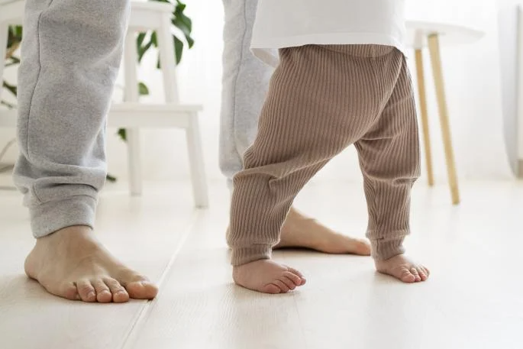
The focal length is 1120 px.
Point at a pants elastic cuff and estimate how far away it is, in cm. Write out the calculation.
Position in the image: (62, 214)
Edge pixels: (30, 223), (95, 206)
Apparent size = sqrt((95 - 30)^2 + (223 - 206)^2) = 67 px
Actual size ≈ 10.5 cm
Distance = focal length * actual size / apparent size = 1120 * 10.5 / 67 = 175.5 cm
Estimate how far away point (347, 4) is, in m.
1.706
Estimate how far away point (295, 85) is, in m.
1.730
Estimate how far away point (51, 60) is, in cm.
173.5
